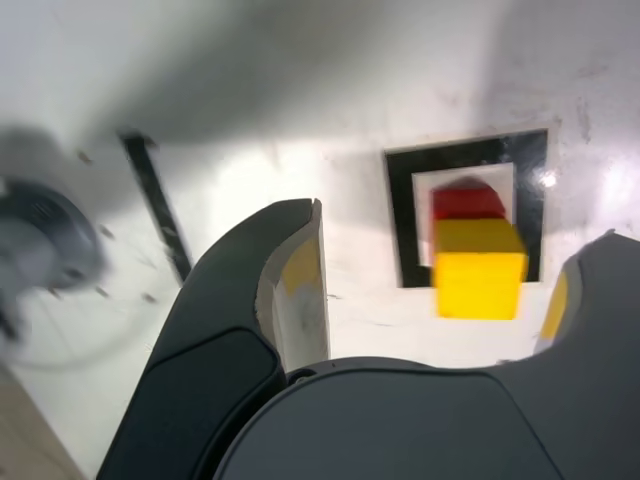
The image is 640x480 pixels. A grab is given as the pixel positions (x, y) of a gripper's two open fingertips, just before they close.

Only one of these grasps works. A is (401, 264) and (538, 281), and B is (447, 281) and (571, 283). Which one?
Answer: A

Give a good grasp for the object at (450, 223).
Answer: [[412, 254], [531, 255]]

